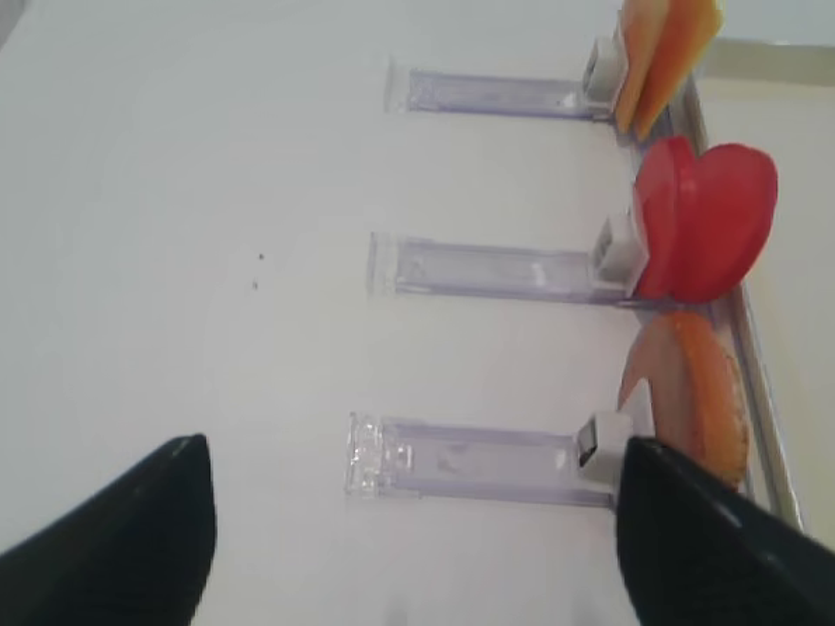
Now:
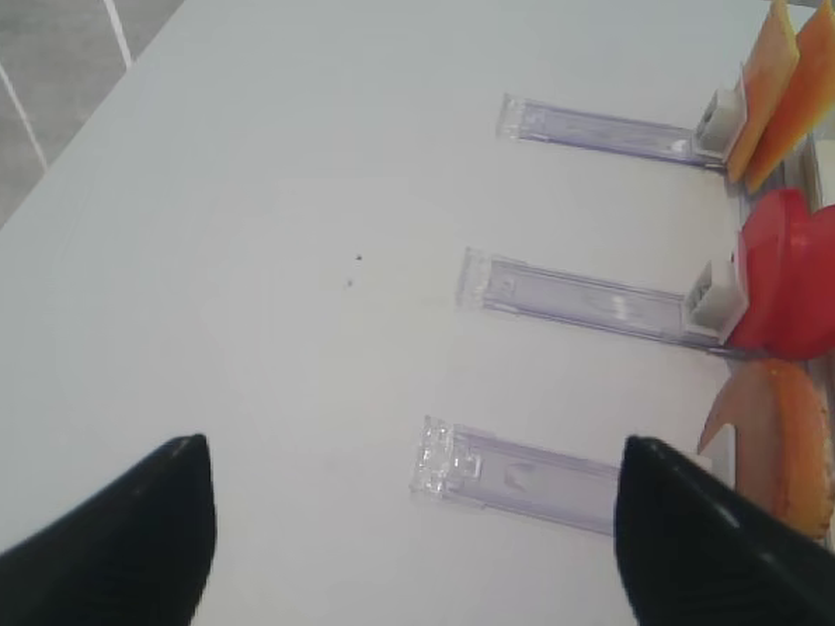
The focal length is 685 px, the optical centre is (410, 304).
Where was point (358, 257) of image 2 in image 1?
[259, 257]
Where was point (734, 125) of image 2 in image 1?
[617, 74]
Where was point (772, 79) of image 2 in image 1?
[646, 25]
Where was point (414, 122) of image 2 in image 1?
[299, 106]
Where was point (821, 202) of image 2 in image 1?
[707, 143]
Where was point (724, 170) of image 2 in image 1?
[613, 120]
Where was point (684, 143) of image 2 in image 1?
[573, 97]
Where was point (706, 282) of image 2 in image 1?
[607, 238]
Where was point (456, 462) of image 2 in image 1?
[388, 455]
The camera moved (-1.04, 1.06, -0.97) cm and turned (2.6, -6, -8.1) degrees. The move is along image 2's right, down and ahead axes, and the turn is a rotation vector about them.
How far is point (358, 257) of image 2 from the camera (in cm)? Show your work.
Match in image 1: (259, 257)
Lens distortion: small
Without the rotation = (259, 257) rotated by (-2.6, 6, 8.1) degrees = (339, 273)
Parallax in x = 339 − 358 = -19 px
Pixels from centre = 339 − 410 = -71 px
Depth = (focal length × move right − pixels from centre × move ahead) ÷ parallax = (685 × (-1.04) − (-71) × (-0.97)) ÷ (-19) = (-712.4 − 68.87) ÷ (-19) = -781.27 ÷ (-19) = 41.1 cm
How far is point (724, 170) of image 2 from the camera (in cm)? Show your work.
Match in image 1: (613, 120)
Lens distortion: small
Without the rotation = (613, 120) rotated by (-2.6, 6, 8.1) degrees = (714, 183)
Parallax in y = 183 − 170 = 13 px
Pixels from centre = 183 − 304 = -121 px
Depth = (focal length × move down − pixels from centre × move ahead) ÷ parallax = (685 × 1.06 − (-121) × (-0.97)) ÷ 13 = (726.1 − 117.37) ÷ 13 = 608.73 ÷ 13 = 46.8 cm
